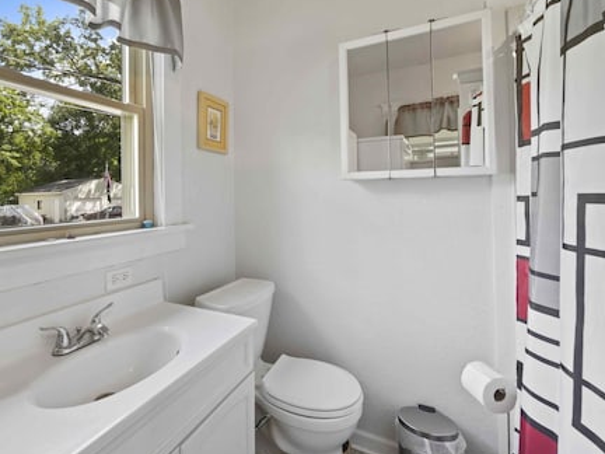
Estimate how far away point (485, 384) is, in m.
1.121
